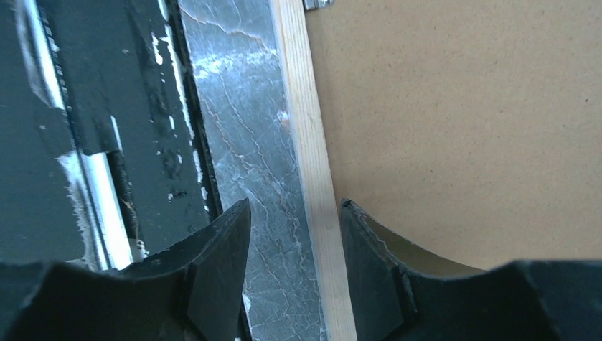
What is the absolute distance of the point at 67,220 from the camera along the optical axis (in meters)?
0.163

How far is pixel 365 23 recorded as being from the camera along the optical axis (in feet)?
0.531

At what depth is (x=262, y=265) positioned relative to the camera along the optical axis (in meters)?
0.177

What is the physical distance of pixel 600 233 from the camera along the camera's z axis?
18.7cm

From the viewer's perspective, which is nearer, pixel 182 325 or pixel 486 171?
pixel 182 325

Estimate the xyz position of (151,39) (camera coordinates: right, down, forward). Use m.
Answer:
(-0.078, -0.068, 0.160)

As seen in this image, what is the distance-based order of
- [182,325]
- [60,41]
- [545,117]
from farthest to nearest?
[545,117] → [60,41] → [182,325]

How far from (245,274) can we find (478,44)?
18.2 centimetres

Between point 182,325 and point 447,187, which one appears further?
point 447,187

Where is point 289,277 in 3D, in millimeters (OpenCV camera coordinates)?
(-7, 62, 178)

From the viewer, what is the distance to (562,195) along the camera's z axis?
0.181 m

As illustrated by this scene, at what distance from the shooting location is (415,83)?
0.556 ft

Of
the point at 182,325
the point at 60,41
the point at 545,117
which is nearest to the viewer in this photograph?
the point at 182,325

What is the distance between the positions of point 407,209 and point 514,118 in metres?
0.079

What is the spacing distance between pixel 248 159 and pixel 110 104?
7.8 cm

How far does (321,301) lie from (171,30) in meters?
0.168

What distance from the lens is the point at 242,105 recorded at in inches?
6.57

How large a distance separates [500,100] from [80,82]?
226mm

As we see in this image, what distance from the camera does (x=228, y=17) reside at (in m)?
0.162

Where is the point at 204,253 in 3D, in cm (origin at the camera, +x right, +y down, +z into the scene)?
(-2.6, 2.2, 8.2)

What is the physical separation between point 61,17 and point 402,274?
19.3 centimetres

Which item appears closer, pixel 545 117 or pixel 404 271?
pixel 404 271

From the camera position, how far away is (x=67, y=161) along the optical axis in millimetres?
160
